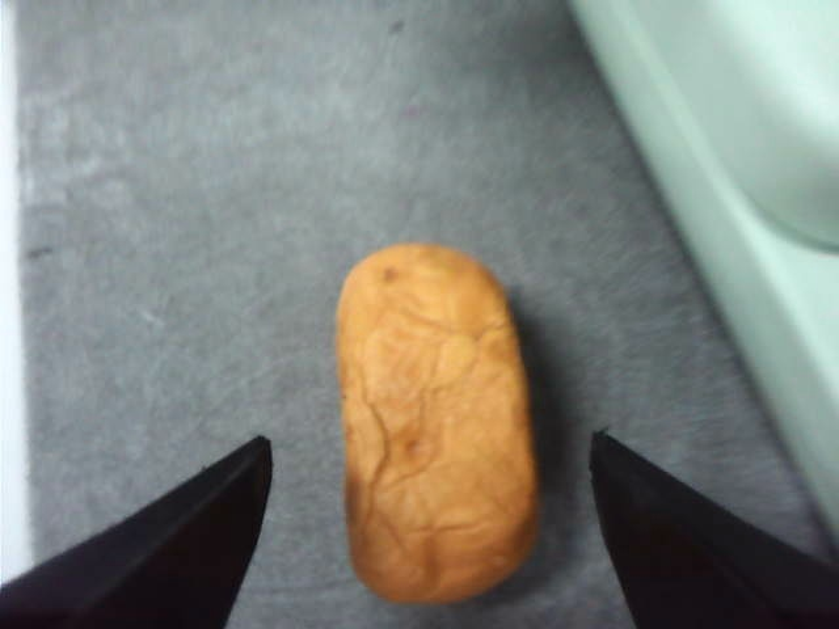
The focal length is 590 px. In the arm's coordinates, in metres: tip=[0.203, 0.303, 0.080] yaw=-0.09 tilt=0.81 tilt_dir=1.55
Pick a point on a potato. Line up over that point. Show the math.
Potato: pixel (441, 468)
Spot straight below the gripper: (437, 463)
Offset right in the picture: about 0.001 m
Offset up in the picture: about -0.001 m
Picture right, in the arm's axes = (cos(yaw), sin(yaw)) = (cos(-0.09), sin(-0.09)) = (0.996, -0.090)
Picture up, in the arm's axes = (-sin(yaw), cos(yaw)) = (0.090, 0.996)
Move = offset right * picture right + offset up * picture up = 0.001 * (0.996, -0.090) + (-0.001) * (0.090, 0.996) = (0.001, -0.001) m
New position = tip + move = (0.203, 0.303) + (0.001, -0.001) = (0.204, 0.302) m
Length of the move = sqrt(0.001^2 + (-0.001)^2) = 0.001 m
Lined up before the move (within 0.02 m)? 0.001 < 0.02, so yes
